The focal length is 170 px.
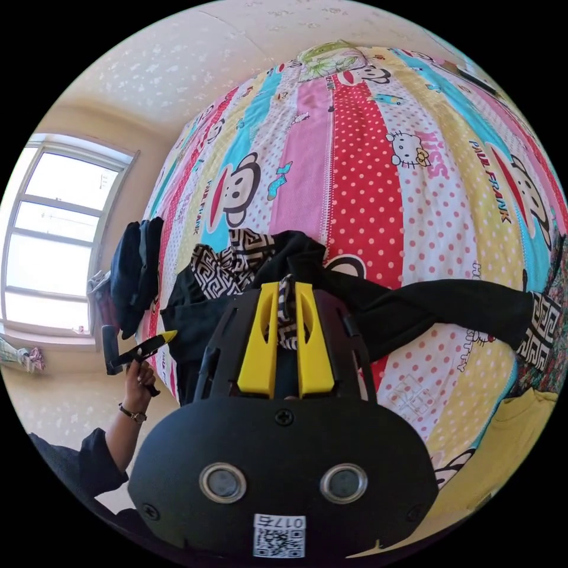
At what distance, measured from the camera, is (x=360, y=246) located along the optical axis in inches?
7.24

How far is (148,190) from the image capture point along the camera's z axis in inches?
38.00

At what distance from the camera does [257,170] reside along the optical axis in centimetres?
28.9

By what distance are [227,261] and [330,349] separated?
260mm

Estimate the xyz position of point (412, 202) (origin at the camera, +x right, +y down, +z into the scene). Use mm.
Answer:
(155, -107, 148)

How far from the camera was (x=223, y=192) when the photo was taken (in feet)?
1.093

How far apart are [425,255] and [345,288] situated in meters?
0.103

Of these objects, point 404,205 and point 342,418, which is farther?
point 404,205

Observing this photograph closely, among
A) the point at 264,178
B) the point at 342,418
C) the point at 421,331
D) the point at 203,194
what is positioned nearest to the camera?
the point at 342,418

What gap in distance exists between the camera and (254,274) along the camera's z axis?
25.2 centimetres

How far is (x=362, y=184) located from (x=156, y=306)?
651 millimetres

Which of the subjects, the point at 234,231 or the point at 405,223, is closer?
the point at 405,223

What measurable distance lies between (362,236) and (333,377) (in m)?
0.175

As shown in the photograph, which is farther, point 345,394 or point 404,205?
point 404,205

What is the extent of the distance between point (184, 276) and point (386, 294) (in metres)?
0.397

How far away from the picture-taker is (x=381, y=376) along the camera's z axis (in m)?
0.157

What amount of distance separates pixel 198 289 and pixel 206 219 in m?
0.171

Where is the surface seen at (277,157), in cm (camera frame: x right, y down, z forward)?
(-1.2, -25.9, 26.5)

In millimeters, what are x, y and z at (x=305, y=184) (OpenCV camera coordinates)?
(34, -166, 228)

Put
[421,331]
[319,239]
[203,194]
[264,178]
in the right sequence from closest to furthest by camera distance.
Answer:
[421,331] → [319,239] → [264,178] → [203,194]

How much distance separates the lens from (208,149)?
0.425 m

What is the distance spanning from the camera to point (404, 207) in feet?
0.504

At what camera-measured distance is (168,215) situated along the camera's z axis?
0.496m
